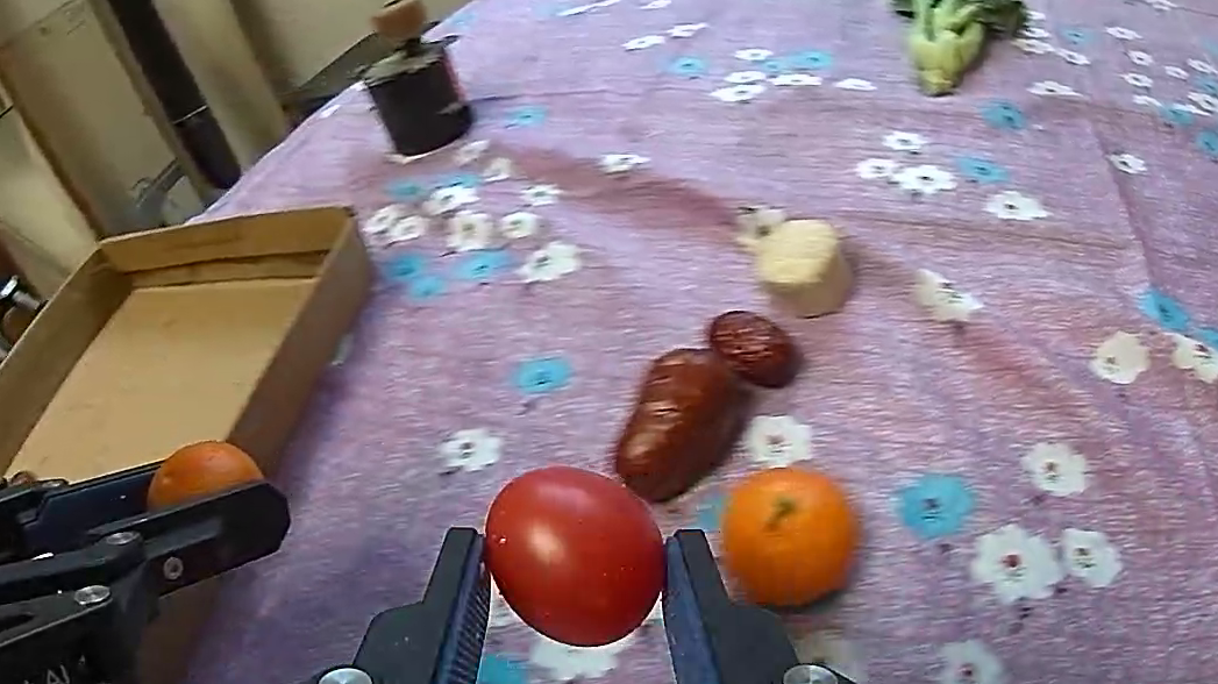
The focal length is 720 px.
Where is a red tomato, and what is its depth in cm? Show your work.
Location: (574, 549)
Edge pixels: (485, 556), (663, 556)
Size in the image = 663 - 485 = 178 px
Real size ~ 2.9 cm
Distance from the camera = focal length * real size / size in the image = 720 * 2.9 / 178 = 11.7 cm
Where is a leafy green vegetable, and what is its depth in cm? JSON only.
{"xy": [955, 13], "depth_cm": 34.3}
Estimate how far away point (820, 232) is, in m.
0.236
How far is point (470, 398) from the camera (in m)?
0.263
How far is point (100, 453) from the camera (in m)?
0.290
